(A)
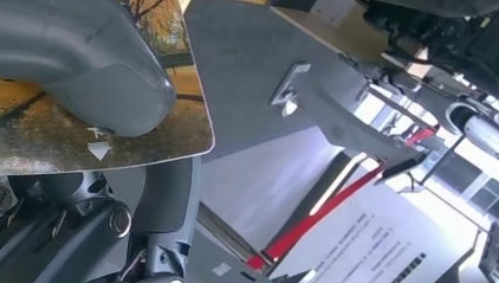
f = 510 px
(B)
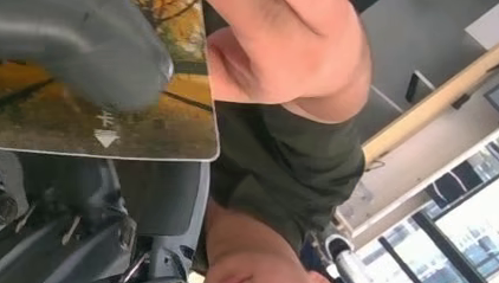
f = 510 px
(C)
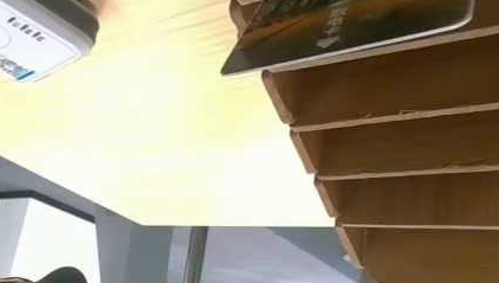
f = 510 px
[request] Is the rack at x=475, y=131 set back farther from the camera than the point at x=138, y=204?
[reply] no
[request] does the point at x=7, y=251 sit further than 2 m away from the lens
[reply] yes
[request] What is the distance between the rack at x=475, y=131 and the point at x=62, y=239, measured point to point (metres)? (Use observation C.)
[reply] 3.42 m
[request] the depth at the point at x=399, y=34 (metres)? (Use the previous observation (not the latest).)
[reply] 2.88 m
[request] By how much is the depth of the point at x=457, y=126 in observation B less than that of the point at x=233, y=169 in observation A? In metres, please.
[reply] 1.02 m
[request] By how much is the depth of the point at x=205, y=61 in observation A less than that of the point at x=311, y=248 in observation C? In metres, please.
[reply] 1.21 m
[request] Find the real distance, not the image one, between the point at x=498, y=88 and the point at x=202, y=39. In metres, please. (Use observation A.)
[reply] 1.18 m
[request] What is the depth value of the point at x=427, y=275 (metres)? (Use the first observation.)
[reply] 6.45 m
